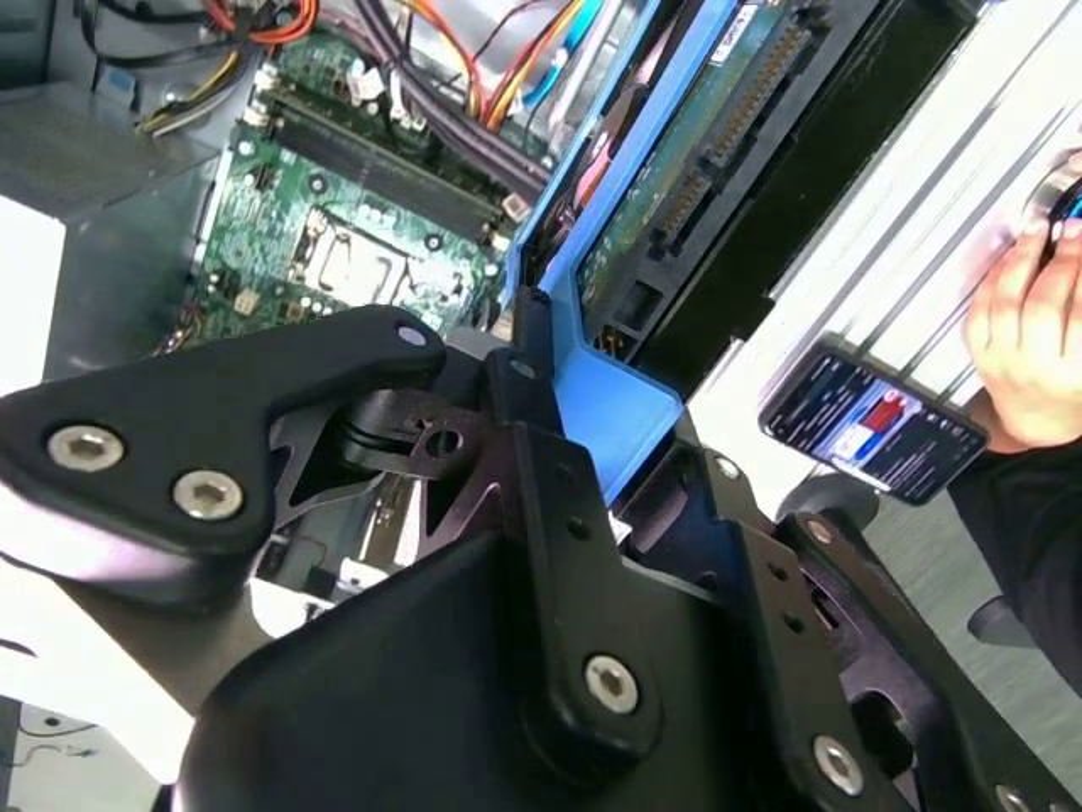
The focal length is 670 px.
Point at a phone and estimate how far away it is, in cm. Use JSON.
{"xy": [839, 410], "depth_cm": 47.5}
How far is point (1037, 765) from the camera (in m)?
0.08
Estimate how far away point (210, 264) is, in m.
0.42
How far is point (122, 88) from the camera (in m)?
0.38
